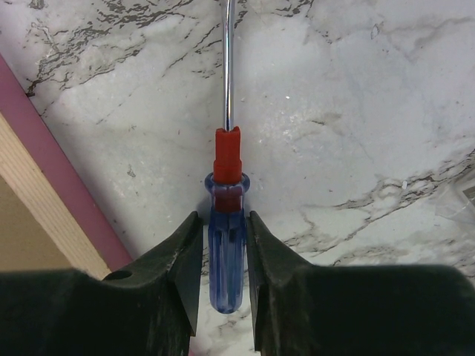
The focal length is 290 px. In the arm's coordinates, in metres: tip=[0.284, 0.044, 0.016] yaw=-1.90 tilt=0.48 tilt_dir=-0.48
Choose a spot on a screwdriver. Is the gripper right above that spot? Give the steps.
Screwdriver: pixel (226, 185)
Going straight down, the gripper lands at: (228, 218)
Gap right in the image ≈ -0.001 m
Gap up in the image ≈ 0.024 m
Image right, in the arm's axes = (cos(yaw), sin(yaw)) = (cos(-1.90), sin(-1.90)) = (-0.323, -0.946)
Image up, in the arm's axes = (-sin(yaw), cos(yaw)) = (0.946, -0.323)
Move = gap right * image right + gap up * image up = -0.001 * (-0.323, -0.946) + 0.024 * (0.946, -0.323) = (0.023, -0.007) m
Goal = tip + move = (0.284, 0.044) + (0.023, -0.007) = (0.307, 0.037) m
Distance to move = sqrt(0.023^2 + (-0.007)^2) = 0.024 m
Lined up (within 0.02 m)? 0.024 >= 0.02, so no
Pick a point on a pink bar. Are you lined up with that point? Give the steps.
Pink bar: pixel (17, 109)
Going straight down, the gripper lands at: (228, 218)
Gap right in the image ≈ -0.081 m
Gap up in the image ≈ 0.060 m
Image right, in the arm's axes = (cos(yaw), sin(yaw)) = (cos(-1.90), sin(-1.90)) = (-0.323, -0.946)
Image up, in the arm's axes = (-sin(yaw), cos(yaw)) = (0.946, -0.323)
Move = gap right * image right + gap up * image up = -0.081 * (-0.323, -0.946) + 0.060 * (0.946, -0.323) = (0.083, 0.057) m
Goal = tip + move = (0.284, 0.044) + (0.083, 0.057) = (0.367, 0.101) m
Distance to move = sqrt(0.083^2 + 0.057^2) = 0.101 m
Lined up (within 0.02 m)? 0.101 >= 0.02, so no
